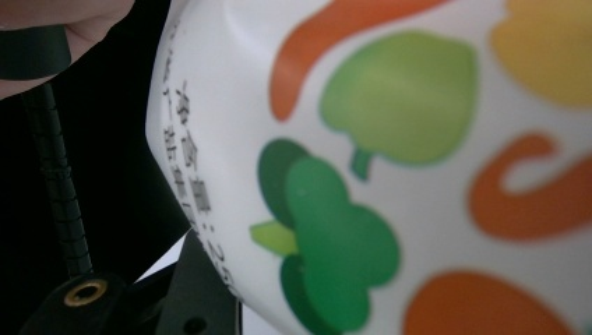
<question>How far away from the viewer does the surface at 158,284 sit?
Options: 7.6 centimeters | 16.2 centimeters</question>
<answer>7.6 centimeters</answer>
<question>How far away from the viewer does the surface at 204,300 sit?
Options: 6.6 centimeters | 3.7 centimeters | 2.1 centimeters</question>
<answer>6.6 centimeters</answer>
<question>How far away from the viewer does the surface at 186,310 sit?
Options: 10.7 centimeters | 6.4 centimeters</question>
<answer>6.4 centimeters</answer>
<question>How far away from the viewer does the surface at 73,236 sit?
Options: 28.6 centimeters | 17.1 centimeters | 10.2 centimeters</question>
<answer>17.1 centimeters</answer>
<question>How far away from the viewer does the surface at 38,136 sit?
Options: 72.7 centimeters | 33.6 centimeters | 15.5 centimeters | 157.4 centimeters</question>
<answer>15.5 centimeters</answer>
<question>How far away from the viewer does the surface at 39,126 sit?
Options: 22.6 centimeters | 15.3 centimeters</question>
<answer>15.3 centimeters</answer>
